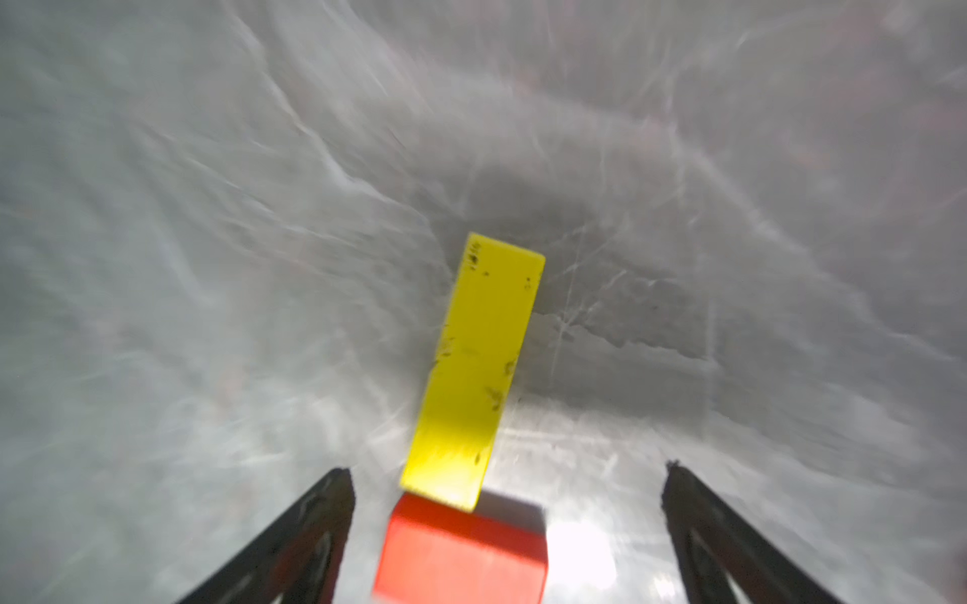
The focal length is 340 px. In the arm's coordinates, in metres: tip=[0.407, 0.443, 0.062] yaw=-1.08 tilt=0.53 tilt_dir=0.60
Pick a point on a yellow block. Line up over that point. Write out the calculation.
Yellow block: at (479, 366)
Going straight down, the gripper lands at: (501, 438)
Offset right in the picture: about -0.008 m
Offset up in the picture: about 0.028 m
Picture right, in the arm's axes = (cos(yaw), sin(yaw)) = (cos(-1.08), sin(-1.08)) = (0.471, -0.882)
Picture up, in the arm's axes = (-sin(yaw), cos(yaw)) = (0.882, 0.471)
Move = offset right * picture right + offset up * picture up = -0.008 * (0.471, -0.882) + 0.028 * (0.882, 0.471) = (0.021, 0.020) m
Target = tip + move = (0.407, 0.443) + (0.021, 0.020) = (0.428, 0.463) m
Length of the move = sqrt(0.021^2 + 0.020^2) = 0.029 m
Lined up before the move (within 0.02 m)? 0.029 >= 0.02, so no
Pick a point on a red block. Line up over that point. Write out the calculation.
Red block: at (460, 554)
Going straight down, the gripper lands at: (501, 438)
Offset right in the picture: about -0.015 m
Offset up in the picture: about -0.034 m
Picture right, in the arm's axes = (cos(yaw), sin(yaw)) = (cos(-1.08), sin(-1.08)) = (0.471, -0.882)
Picture up, in the arm's axes = (-sin(yaw), cos(yaw)) = (0.882, 0.471)
Move = offset right * picture right + offset up * picture up = -0.015 * (0.471, -0.882) + (-0.034) * (0.882, 0.471) = (-0.037, -0.003) m
Target = tip + move = (0.407, 0.443) + (-0.037, -0.003) = (0.370, 0.440) m
Length of the move = sqrt((-0.037)^2 + (-0.003)^2) = 0.037 m
Lined up before the move (within 0.02 m)? 0.037 >= 0.02, so no
